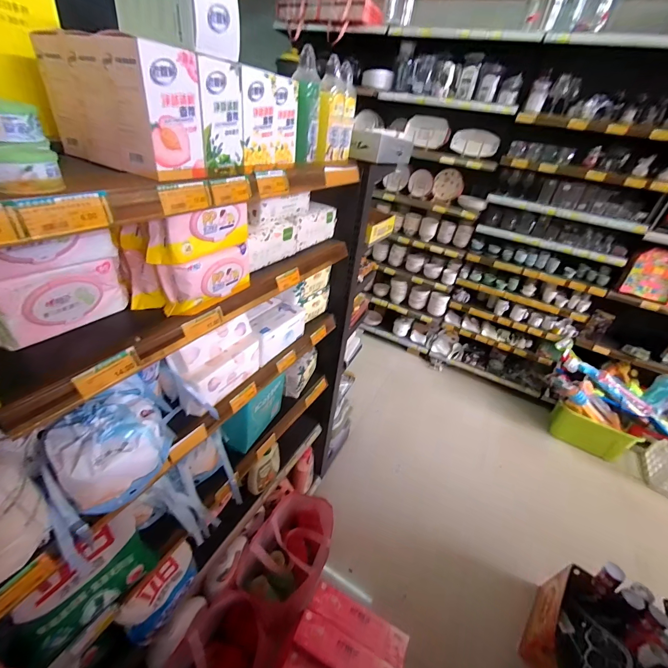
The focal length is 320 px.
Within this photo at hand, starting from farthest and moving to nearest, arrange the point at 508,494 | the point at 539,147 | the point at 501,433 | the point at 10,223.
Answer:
the point at 501,433
the point at 508,494
the point at 539,147
the point at 10,223

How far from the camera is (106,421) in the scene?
0.53 metres

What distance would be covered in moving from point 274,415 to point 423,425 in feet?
5.92

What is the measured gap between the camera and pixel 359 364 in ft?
9.15

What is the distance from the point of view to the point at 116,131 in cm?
44.7

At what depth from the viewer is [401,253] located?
2.51 meters

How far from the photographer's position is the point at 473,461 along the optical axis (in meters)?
2.43

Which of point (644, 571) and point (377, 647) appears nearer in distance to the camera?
point (377, 647)

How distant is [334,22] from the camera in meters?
2.05

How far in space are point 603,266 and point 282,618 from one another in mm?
2456

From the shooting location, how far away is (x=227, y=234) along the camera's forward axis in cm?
58.6

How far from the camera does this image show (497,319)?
238.8 centimetres

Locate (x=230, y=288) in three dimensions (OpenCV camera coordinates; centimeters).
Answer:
(-20.1, -8.8, 62.8)

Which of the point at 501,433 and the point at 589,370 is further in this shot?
the point at 501,433

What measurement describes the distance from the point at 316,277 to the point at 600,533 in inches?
85.28

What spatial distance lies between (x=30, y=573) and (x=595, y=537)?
247.0cm

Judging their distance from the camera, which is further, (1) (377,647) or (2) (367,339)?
(2) (367,339)

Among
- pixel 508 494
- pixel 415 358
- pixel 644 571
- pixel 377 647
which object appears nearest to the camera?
pixel 377 647

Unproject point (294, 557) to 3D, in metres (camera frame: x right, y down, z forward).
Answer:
(-0.148, 0.841, 1.222)

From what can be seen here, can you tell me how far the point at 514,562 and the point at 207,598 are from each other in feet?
6.09

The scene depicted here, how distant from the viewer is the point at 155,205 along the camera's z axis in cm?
45.4

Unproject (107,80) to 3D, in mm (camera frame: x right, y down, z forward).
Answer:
(-289, -324, 414)

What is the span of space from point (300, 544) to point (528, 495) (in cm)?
172.4
